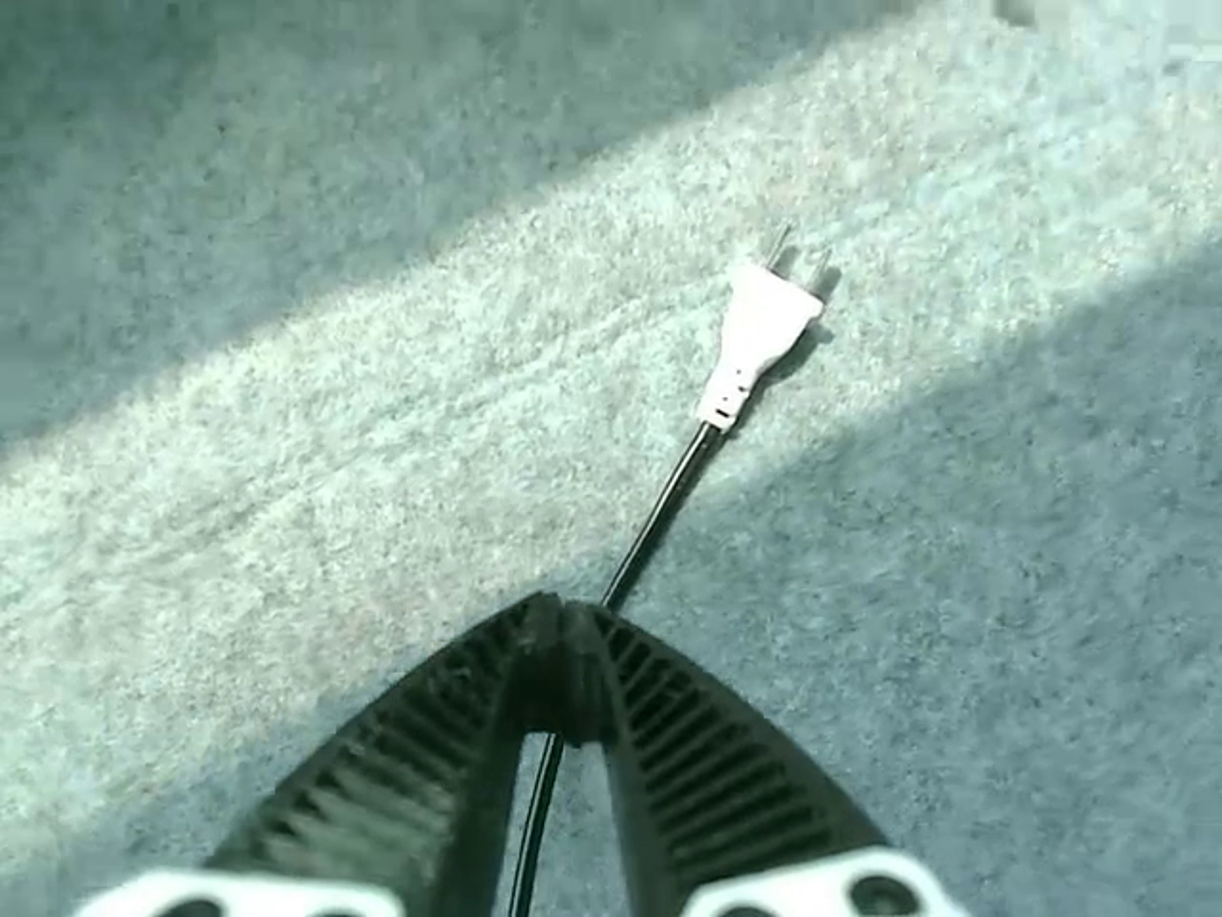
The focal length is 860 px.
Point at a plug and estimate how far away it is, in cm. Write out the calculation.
Position in the image: (770, 314)
Edges: (728, 306), (786, 353)
Size in pixels = sqrt((786 - 728)**2 + (353 - 306)**2) = 75 px
True size ~ 2.0 cm
Depth = focal length * true size / size in pixels = 860 * 2.0 / 75 = 22.9 cm
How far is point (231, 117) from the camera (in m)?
0.220
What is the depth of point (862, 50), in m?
0.237
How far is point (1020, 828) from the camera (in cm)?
21.6
